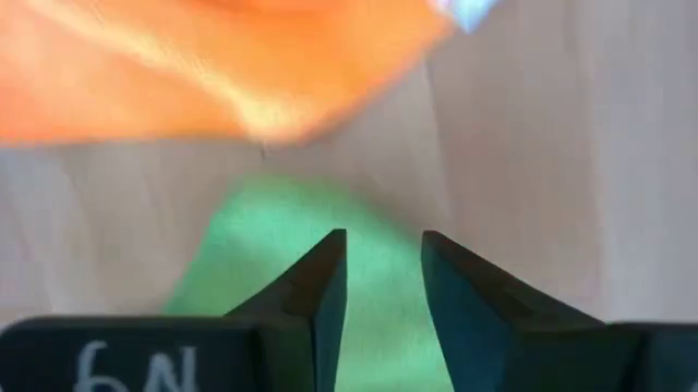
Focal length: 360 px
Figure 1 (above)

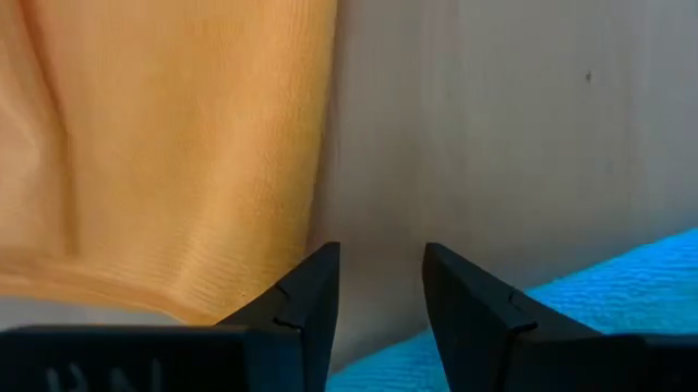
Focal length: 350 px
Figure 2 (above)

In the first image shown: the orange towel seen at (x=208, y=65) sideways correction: 6 cm to the left
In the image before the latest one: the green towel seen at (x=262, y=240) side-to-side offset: 5 cm to the left
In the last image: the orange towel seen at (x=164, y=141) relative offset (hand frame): 7 cm to the left / 3 cm up / 2 cm forward
